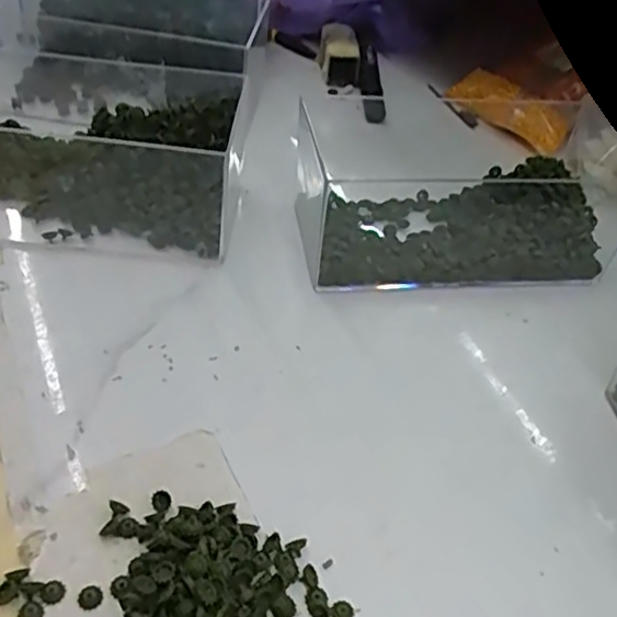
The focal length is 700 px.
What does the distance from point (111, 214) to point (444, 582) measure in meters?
0.260

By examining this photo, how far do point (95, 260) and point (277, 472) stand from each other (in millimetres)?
166

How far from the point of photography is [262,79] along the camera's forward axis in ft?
1.759

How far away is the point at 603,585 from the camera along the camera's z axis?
10.71 inches

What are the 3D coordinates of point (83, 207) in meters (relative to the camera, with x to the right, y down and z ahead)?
(-0.127, -0.057, 0.394)

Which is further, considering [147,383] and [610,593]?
[147,383]

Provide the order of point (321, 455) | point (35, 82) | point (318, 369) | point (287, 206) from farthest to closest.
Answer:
point (35, 82) → point (287, 206) → point (318, 369) → point (321, 455)

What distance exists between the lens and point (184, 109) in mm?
399

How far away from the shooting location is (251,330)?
1.150 ft

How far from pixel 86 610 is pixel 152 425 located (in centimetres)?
8.2

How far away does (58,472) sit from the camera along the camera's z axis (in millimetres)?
285

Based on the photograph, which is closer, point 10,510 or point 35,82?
point 10,510

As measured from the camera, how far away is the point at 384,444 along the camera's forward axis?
1.024 ft

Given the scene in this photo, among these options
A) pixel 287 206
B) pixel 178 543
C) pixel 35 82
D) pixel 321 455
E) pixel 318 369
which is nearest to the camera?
pixel 178 543

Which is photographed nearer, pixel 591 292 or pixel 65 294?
pixel 65 294

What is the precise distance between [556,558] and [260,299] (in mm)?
185

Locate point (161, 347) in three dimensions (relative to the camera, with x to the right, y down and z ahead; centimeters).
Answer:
(-7.1, 1.9, 33.8)

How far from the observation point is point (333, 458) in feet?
0.989

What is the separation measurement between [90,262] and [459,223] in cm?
21.3

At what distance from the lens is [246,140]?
1.562 ft

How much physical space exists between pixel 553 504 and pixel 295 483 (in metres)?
0.112

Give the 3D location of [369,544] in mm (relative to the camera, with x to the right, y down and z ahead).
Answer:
(24, 93, 276)

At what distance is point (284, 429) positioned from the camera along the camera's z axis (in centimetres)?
31.1
